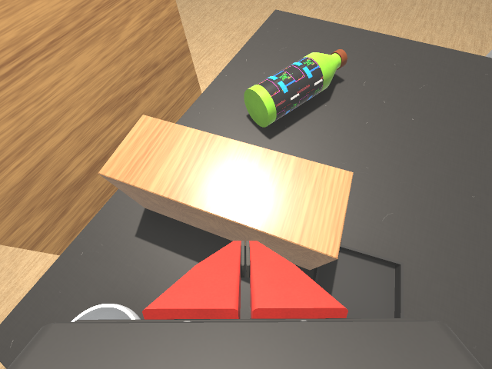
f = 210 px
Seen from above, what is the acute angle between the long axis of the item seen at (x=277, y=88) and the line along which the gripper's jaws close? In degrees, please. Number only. 37
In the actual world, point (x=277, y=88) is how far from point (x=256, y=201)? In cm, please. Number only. 20.3
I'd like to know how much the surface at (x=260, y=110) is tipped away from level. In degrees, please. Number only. 90
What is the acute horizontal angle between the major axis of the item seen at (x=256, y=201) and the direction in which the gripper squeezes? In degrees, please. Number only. 21
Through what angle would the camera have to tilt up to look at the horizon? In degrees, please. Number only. 63
